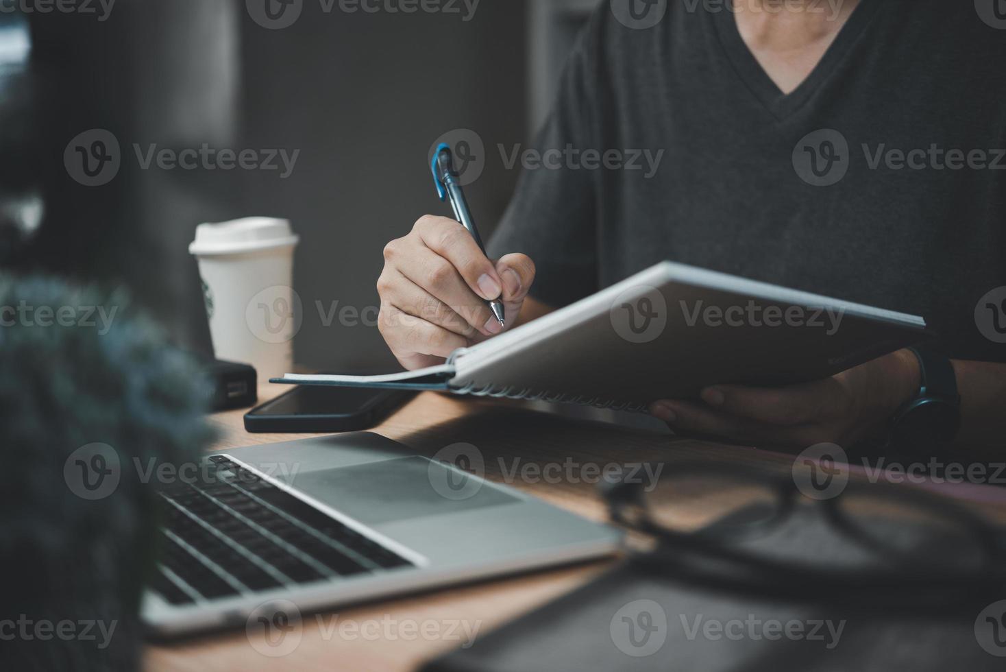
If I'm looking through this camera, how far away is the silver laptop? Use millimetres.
About 549 mm.
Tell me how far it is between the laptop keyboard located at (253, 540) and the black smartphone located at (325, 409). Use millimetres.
About 260 mm.
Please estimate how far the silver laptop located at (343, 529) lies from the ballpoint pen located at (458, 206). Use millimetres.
About 438 mm.
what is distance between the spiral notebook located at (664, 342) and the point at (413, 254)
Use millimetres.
About 285 mm.
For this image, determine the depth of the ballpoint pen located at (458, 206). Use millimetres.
About 939 mm.
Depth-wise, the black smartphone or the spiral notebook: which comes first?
The spiral notebook.
